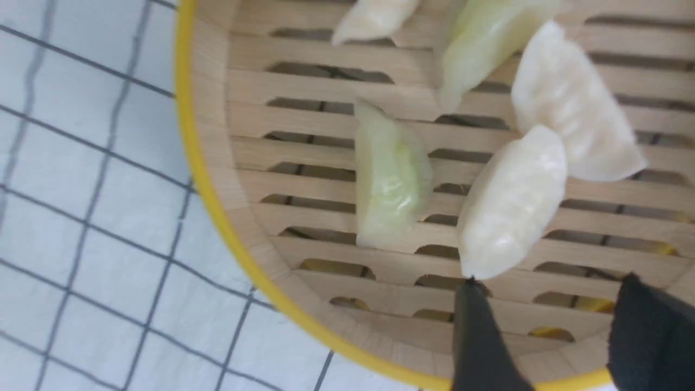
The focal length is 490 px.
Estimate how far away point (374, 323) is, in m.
0.22
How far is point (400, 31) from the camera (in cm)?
20.8
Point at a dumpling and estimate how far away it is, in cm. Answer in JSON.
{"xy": [563, 99], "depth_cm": 18.4}
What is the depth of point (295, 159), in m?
0.22
